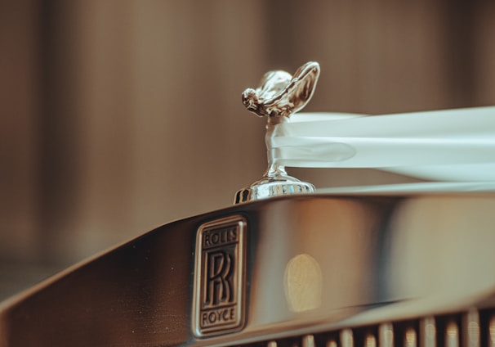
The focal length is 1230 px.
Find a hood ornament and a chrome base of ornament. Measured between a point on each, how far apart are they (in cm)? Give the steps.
Hood ornament: pixel (278, 110), depth: about 90.2 cm
Chrome base of ornament: pixel (273, 188), depth: about 88.9 cm
Difference in the image plane: about 5.7 cm
Depth difference = 90.2 - 88.9 = 1.3 cm
Distance = sqrt(difference in the image plane^2 + depth difference^2) = sqrt(5.7^2 + 1.3^2) = 5.8 cm
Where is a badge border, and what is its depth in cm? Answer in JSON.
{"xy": [238, 283], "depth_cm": 78.8}
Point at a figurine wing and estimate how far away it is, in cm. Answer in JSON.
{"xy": [295, 92], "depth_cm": 88.8}
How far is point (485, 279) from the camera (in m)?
0.73
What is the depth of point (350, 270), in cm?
76.1
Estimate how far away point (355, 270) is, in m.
0.76
